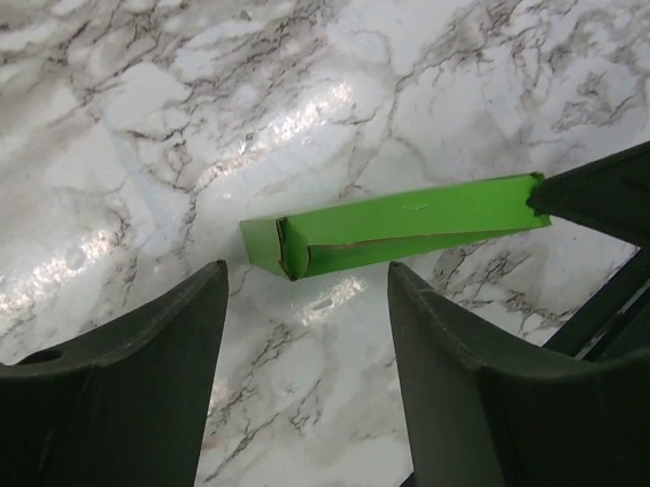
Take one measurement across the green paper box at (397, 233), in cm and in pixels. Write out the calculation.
True size ≈ 2.4 cm
Edge pixels: (391, 196), (401, 256)
Size in pixels = √((401 - 391)² + (256 - 196)²) = 61 px
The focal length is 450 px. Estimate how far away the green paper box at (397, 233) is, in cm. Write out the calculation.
Depth = focal length × true size / size in pixels = 450 × 2.4 / 61 = 17.7 cm
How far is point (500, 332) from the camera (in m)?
0.089
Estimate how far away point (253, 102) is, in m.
0.250
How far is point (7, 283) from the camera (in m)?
0.204
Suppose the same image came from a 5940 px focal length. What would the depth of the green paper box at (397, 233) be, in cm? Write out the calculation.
Depth = focal length × true size / size in pixels = 5940 × 2.4 / 61 = 233.7 cm
